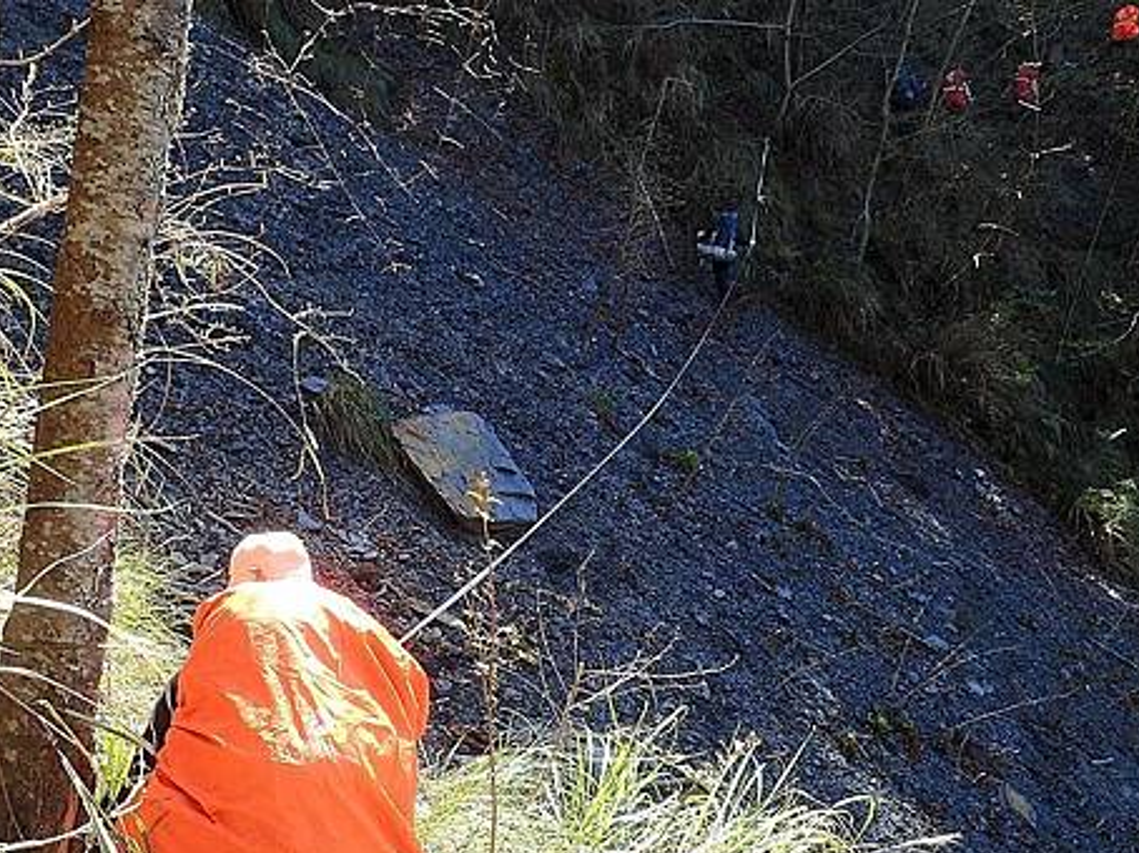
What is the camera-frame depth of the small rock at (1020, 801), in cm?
529.1
